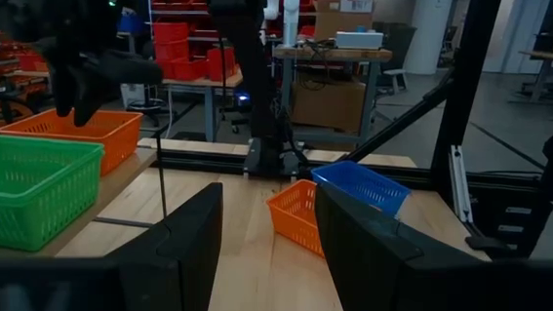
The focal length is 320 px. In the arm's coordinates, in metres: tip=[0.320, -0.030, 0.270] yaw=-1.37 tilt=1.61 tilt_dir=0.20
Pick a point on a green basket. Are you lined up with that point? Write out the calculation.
Green basket: pixel (19, 179)
Spot straight below the gripper: below the picture
Offset right in the picture ≈ -0.271 m
Offset up in the picture ≈ 0.237 m
Picture right, in the arm's axes = (cos(yaw), sin(yaw)) = (cos(-1.37), sin(-1.37)) = (0.199, -0.980)
Picture up, in the arm's axes = (-sin(yaw), cos(yaw)) = (0.980, 0.199)
Move = offset right × picture right + offset up × picture up = -0.271 × (0.199, -0.980) + 0.237 × (0.980, 0.199) = (0.178, 0.313) m
New position = tip + move = (0.320, -0.030) + (0.178, 0.313) = (0.498, 0.283) m
Distance to move = √(0.178² + 0.313²) = 0.360 m
Lined up (within 0.02 m)? 0.360 ≥ 0.02, so no
